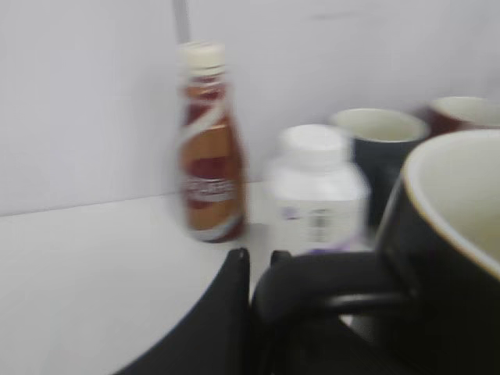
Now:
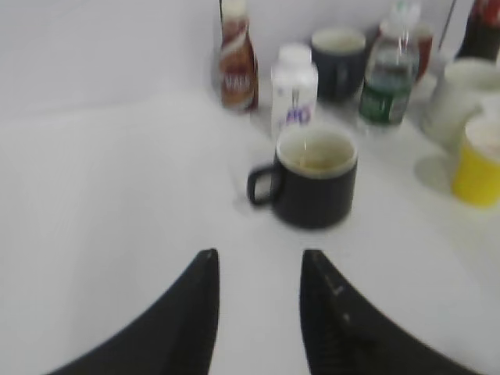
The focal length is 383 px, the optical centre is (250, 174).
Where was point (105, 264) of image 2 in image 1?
out of view
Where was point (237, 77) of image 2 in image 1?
[208, 182]
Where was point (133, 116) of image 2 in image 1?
[26, 244]
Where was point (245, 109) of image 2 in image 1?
[224, 237]
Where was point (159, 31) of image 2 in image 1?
[82, 105]
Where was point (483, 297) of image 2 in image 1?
out of view
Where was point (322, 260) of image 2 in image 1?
on the gripper
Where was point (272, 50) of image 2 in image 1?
[270, 139]
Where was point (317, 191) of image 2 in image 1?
out of view
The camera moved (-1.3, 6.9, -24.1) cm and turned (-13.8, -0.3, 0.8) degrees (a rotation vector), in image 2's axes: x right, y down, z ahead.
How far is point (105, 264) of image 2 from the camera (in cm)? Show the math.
Match in image 1: out of view, so can't triangulate
Estimated depth ~ 38.6 cm
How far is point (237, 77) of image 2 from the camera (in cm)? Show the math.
Match in image 1: (208, 182)
Lens distortion: small
With the camera's turn undone = (208, 182) rotated by (13.8, 0.3, -0.8) degrees = (209, 89)
Disparity in x = 209 - 237 = -28 px
Pixels from centre = 209 - 250 = -41 px
Depth = (focal length * move right - pixels from centre * move ahead) / disparity = (383 * (-1.3) - (-41) * (-24.1)) / (-28) = (-497.9 - 988.1) / (-28) = -1486 / (-28) = 53.1 cm
